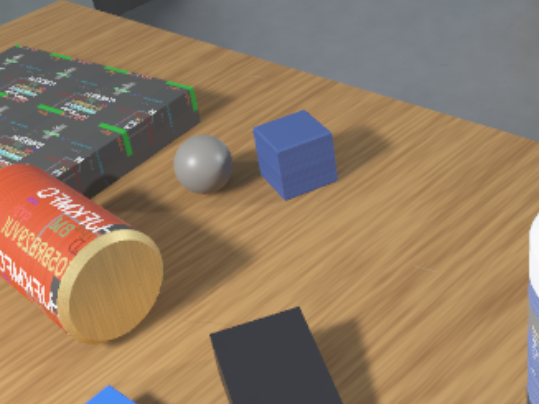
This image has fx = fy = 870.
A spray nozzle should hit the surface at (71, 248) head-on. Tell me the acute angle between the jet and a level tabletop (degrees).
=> 69
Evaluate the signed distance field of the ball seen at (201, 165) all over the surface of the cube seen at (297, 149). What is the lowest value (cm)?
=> 1.7
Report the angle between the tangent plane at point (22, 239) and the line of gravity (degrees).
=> 48
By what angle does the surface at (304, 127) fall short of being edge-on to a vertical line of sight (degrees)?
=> 90
